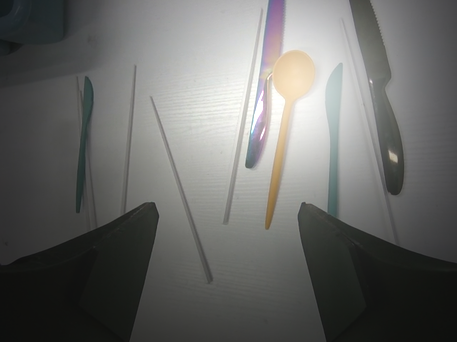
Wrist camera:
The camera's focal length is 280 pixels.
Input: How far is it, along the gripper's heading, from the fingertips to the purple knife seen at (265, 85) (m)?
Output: 0.171 meters
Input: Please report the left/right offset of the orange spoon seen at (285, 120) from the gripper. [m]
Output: right: 0.057 meters
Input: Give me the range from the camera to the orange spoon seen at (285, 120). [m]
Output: 0.274 meters
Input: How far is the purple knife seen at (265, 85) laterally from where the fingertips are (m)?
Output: right: 0.039 meters
